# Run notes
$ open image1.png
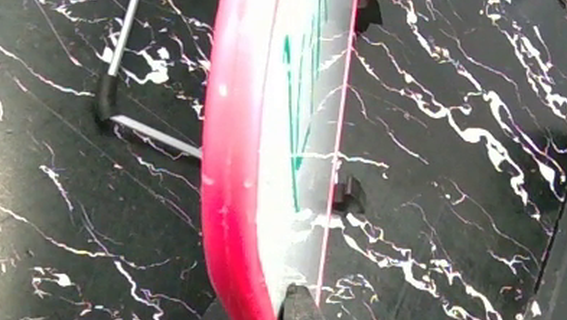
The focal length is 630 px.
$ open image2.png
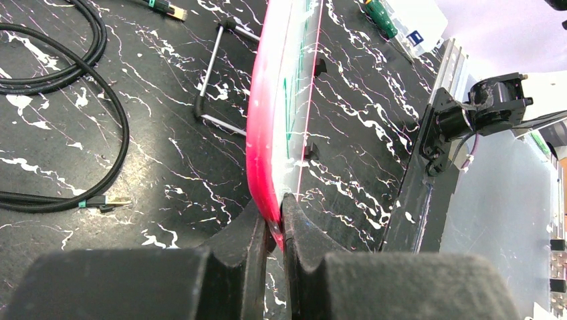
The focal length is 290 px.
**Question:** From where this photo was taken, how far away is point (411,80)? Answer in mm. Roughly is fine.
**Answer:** 587 millimetres

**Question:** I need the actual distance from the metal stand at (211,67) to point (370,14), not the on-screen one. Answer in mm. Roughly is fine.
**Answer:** 377 millimetres

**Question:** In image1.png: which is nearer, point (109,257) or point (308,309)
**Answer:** point (308,309)

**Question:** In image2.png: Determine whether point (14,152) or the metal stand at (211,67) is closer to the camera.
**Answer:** point (14,152)

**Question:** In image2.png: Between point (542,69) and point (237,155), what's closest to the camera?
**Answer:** point (237,155)

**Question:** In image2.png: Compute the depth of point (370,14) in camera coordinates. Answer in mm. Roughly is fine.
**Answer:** 565 millimetres

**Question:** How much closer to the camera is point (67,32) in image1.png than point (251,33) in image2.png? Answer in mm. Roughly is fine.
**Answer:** 62 millimetres

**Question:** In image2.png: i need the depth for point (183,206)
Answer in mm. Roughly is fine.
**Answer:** 307 millimetres

